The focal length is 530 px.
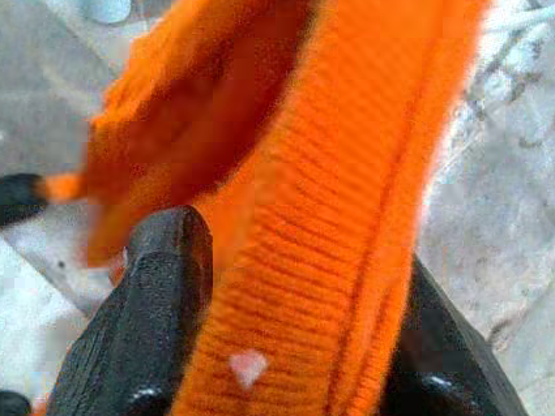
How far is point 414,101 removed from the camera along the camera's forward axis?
6.2 centimetres

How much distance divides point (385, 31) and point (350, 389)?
4.0cm

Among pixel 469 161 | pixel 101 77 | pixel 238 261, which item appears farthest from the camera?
pixel 469 161

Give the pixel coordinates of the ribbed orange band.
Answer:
[333,278]

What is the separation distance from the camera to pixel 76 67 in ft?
2.67

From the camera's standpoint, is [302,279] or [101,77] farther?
[101,77]

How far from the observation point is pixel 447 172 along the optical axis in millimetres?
992

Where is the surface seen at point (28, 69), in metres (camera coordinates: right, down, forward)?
(-0.374, -0.207, 0.786)

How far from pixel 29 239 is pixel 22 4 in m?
0.38

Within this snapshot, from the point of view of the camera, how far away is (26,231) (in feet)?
2.34

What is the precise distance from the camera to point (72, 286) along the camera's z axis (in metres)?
0.72

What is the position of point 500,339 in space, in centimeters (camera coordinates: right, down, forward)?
(38.7, 23.0, 93.6)

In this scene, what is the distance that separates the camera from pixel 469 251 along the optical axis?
37.90 inches

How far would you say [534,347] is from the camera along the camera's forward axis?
3.133 ft

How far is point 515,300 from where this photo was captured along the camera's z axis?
0.97 m

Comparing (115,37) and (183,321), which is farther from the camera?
(115,37)

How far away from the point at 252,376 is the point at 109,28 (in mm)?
891

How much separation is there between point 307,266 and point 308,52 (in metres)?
0.02
